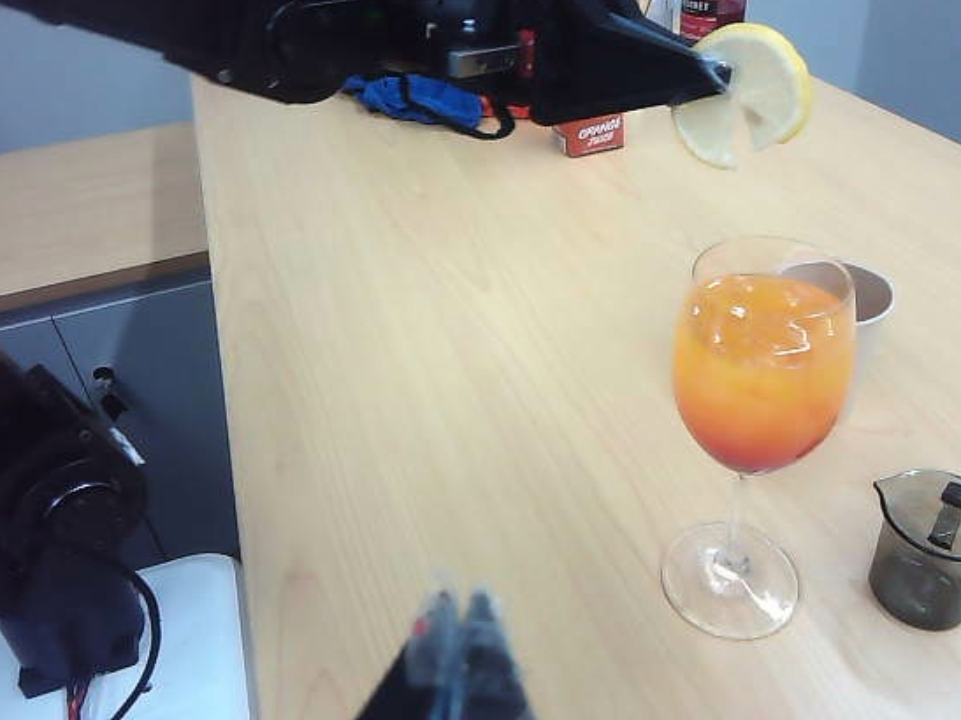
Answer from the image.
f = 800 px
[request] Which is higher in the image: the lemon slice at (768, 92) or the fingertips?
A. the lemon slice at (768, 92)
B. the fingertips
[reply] A. the lemon slice at (768, 92)
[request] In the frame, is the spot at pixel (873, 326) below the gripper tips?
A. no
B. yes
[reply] A. no
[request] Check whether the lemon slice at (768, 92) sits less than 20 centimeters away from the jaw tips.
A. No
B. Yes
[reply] A. No
